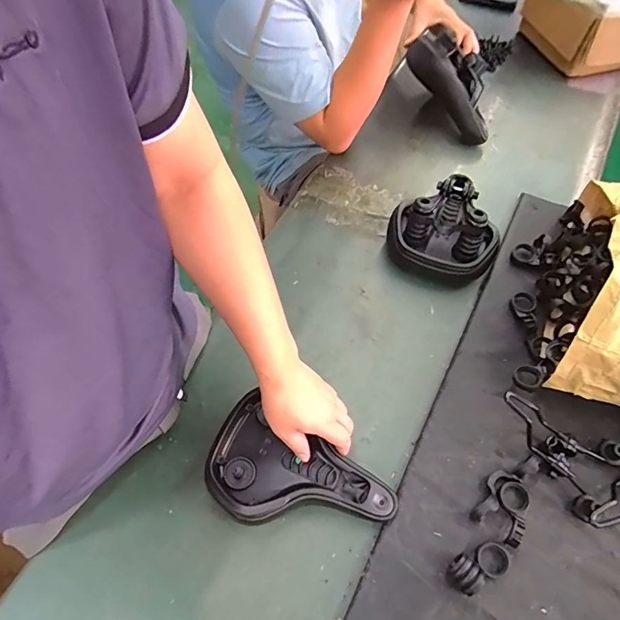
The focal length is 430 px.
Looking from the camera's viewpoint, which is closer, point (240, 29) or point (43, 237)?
point (43, 237)

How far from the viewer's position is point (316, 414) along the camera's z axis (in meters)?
0.494

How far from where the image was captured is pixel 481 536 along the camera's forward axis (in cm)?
54.6

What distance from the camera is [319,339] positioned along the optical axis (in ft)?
2.359

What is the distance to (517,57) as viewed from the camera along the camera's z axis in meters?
1.174

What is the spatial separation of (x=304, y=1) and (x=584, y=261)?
0.672m

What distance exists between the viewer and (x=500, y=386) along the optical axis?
0.644 metres

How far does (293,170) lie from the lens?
1138 millimetres

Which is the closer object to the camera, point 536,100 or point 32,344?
point 32,344

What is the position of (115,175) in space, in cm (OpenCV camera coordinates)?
(-12.5, -8.6, 29.2)

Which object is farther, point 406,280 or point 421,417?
point 406,280

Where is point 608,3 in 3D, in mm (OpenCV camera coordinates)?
(658, -670, 977)

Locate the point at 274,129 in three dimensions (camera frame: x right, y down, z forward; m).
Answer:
(-0.083, -0.429, 1.077)

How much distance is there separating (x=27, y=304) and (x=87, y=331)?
49 mm

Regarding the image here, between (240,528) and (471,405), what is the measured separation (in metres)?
0.379

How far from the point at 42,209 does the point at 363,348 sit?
0.547 m

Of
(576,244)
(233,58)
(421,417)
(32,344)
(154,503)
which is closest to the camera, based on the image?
(32,344)

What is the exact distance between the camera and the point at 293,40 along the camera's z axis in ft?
2.639

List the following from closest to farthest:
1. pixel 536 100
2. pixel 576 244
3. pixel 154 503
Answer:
pixel 154 503 → pixel 576 244 → pixel 536 100

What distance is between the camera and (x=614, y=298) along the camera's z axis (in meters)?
0.528

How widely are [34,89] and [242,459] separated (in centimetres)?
47.2

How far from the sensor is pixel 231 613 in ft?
1.715

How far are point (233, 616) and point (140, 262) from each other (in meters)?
0.455
